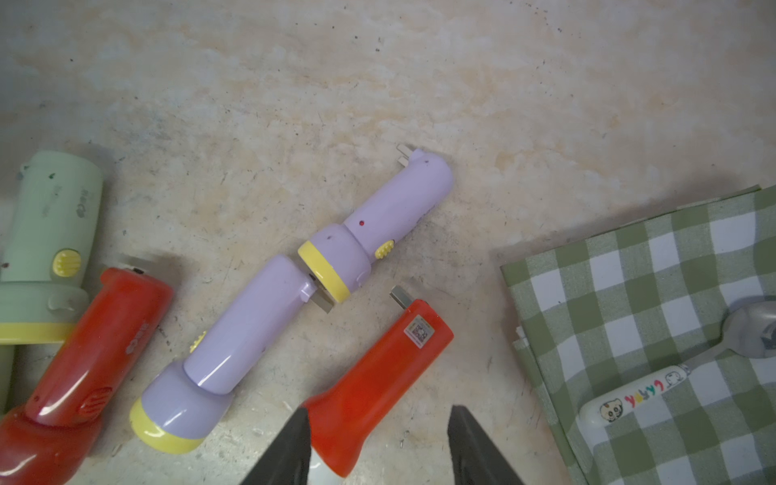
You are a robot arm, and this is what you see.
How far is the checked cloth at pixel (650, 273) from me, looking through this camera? The checked cloth at pixel (650, 273) is at a depth of 7.6 inches.
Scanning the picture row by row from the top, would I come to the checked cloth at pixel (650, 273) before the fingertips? Yes.
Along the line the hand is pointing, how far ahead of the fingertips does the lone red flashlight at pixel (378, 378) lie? The remaining forward travel before the fingers are even with the lone red flashlight at pixel (378, 378) is 2.2 inches.
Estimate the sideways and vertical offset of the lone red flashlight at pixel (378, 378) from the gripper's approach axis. The sideways and vertical offset from the gripper's axis to the lone red flashlight at pixel (378, 378) is 0.2 inches to the left and 1.9 inches down.
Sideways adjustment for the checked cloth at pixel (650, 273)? Measured sideways from the fingers, the position of the checked cloth at pixel (650, 273) is 7.5 inches to the right.
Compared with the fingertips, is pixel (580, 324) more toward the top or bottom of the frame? Pixel (580, 324) is closer to the top edge than the fingertips.
